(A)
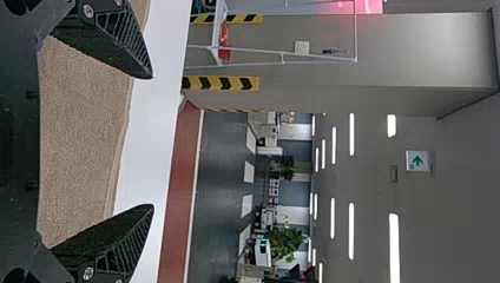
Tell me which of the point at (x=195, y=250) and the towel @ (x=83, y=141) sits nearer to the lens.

The towel @ (x=83, y=141)

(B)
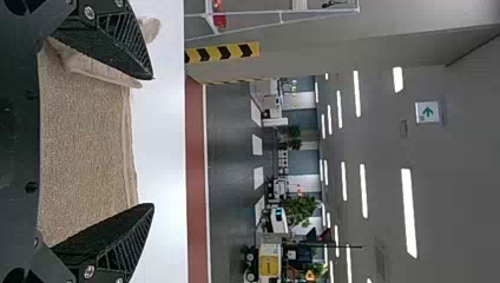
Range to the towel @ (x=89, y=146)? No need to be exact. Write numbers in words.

One foot

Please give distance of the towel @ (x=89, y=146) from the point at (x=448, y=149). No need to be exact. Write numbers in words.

Eleven feet

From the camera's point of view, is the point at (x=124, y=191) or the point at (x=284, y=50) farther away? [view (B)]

The point at (x=284, y=50)

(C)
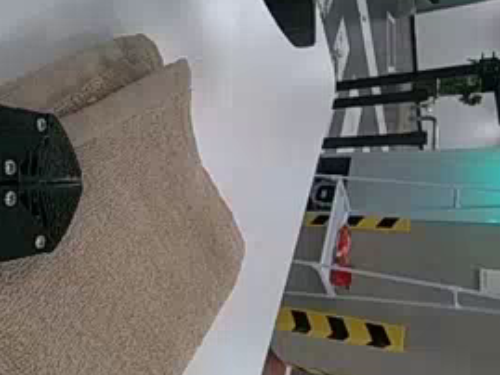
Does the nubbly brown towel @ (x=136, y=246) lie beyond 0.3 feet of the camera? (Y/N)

Y

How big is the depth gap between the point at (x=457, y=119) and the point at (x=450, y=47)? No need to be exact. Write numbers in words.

Five feet

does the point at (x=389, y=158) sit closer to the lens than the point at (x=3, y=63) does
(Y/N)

N

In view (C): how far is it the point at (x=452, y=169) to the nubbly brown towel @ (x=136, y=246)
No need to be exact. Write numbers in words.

Eight feet

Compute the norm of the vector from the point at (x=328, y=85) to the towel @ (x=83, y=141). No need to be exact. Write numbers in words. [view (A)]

Seven feet

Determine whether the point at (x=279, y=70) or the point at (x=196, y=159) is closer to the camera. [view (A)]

The point at (x=279, y=70)

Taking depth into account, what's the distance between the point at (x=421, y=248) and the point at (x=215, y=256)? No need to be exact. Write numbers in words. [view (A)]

Ten feet

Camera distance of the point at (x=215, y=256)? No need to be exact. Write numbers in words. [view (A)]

Fourteen feet

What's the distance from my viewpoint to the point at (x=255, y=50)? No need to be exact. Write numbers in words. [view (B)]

Seven feet

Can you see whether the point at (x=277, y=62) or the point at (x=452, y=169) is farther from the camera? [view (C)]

The point at (x=452, y=169)

